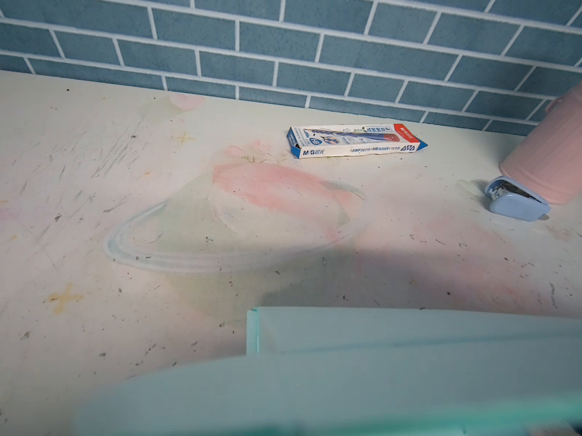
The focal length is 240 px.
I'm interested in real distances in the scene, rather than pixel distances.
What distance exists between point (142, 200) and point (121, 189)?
28 millimetres

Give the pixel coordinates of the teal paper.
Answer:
[422, 358]

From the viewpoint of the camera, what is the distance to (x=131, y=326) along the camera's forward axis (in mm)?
168

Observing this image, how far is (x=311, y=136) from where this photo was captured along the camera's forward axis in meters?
0.35

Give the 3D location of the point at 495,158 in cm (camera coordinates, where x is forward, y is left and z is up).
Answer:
(41.9, -31.6, 8.3)

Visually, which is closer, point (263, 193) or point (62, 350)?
point (62, 350)

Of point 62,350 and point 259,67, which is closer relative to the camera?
point 62,350

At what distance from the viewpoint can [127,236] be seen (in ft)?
0.70

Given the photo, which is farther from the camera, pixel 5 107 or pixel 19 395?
pixel 5 107

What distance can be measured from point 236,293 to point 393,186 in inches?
9.35

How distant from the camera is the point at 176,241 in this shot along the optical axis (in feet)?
0.73

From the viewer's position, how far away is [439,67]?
436 mm

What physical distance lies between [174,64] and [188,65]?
24mm

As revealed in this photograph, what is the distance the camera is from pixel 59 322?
0.16m

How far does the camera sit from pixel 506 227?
315mm

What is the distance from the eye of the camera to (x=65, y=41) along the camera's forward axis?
37.5cm

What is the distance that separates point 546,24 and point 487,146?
15.9 centimetres

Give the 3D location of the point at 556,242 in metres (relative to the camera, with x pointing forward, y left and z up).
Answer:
(0.314, -0.309, -0.028)
